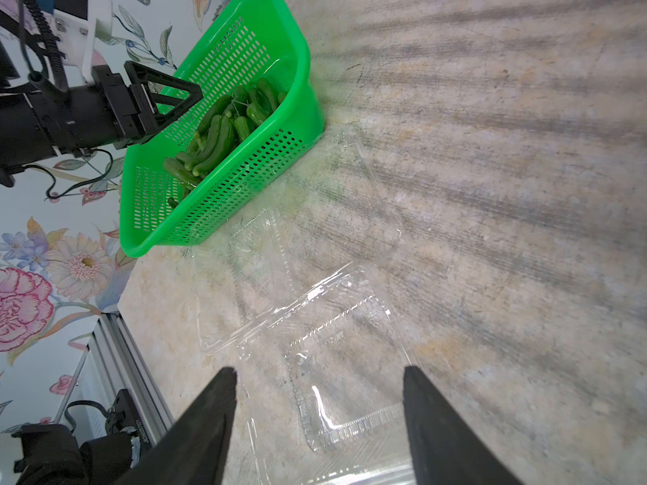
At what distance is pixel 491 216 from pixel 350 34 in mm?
309

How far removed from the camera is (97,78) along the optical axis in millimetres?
247

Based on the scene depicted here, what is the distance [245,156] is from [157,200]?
26.1 cm

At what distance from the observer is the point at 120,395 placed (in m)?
0.461

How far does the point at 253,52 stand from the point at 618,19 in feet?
1.374

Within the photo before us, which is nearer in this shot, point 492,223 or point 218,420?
point 218,420

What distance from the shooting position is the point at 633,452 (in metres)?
0.169

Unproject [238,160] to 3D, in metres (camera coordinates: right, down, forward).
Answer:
(-0.097, -0.087, 0.303)

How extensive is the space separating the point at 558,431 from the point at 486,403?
0.133 feet

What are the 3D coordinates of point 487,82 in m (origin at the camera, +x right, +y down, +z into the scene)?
(0.159, -0.145, 0.261)

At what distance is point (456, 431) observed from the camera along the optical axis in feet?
0.224

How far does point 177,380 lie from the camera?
0.412 meters

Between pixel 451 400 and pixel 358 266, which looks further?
pixel 358 266

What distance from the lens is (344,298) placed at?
0.958 ft

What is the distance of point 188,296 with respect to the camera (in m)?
0.445

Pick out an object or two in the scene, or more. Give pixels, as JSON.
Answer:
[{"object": "clear containers", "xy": [329, 336]}]

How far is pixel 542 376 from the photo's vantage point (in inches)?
7.75

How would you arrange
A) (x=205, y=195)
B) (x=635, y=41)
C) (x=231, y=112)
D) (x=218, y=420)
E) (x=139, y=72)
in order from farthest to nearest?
(x=231, y=112)
(x=205, y=195)
(x=139, y=72)
(x=635, y=41)
(x=218, y=420)
